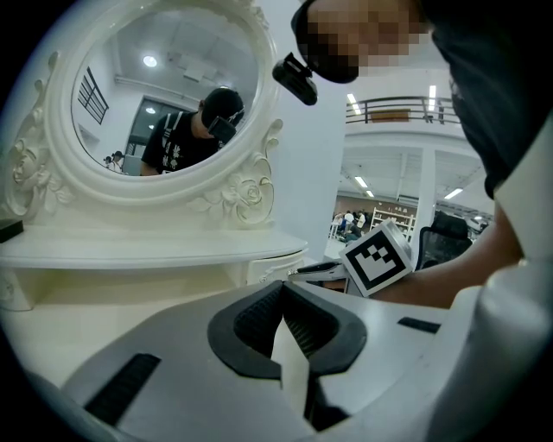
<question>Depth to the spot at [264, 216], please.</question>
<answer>about 35.7 cm</answer>
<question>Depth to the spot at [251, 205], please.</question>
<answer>about 31.3 cm</answer>
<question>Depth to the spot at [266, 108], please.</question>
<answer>about 27.5 cm</answer>
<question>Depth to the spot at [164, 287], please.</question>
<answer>about 17.2 cm</answer>
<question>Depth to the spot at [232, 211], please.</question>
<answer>about 29.2 cm</answer>
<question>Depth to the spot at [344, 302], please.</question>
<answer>about 6.4 cm</answer>
